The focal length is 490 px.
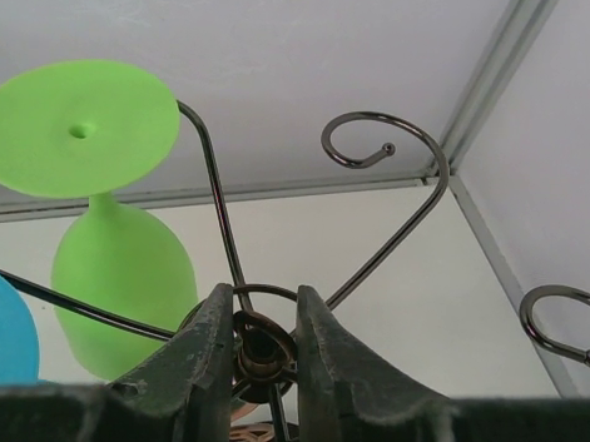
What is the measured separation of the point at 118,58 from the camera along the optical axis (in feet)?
1.611

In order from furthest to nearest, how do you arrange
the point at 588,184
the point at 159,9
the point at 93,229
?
the point at 588,184, the point at 159,9, the point at 93,229

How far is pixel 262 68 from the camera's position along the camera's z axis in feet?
1.775

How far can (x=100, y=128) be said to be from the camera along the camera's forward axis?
182mm

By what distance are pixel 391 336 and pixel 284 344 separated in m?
0.412

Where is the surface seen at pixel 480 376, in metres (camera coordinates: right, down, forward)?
(0.195, 0.164, 0.517)

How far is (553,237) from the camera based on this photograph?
56.0cm

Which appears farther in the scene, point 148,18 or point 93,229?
point 148,18

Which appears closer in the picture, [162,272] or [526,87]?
[162,272]

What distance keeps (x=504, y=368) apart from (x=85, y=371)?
1.411ft

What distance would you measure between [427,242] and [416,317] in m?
0.111

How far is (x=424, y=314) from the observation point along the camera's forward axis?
0.552 m

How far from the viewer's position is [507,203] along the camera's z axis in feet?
2.065

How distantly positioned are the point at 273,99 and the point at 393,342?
30.7 centimetres

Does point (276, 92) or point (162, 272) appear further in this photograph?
point (276, 92)

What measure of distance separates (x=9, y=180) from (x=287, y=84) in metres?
0.440

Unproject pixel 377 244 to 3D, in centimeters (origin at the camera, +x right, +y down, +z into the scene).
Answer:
(10.0, 3.0, 60.3)

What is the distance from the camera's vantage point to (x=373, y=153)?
694mm

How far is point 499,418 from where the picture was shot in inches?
1.32

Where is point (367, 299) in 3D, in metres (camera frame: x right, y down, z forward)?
(0.081, 0.089, 0.551)

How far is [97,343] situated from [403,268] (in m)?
0.407

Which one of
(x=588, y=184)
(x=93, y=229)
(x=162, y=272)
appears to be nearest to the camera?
(x=93, y=229)

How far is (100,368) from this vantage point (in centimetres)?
27.3
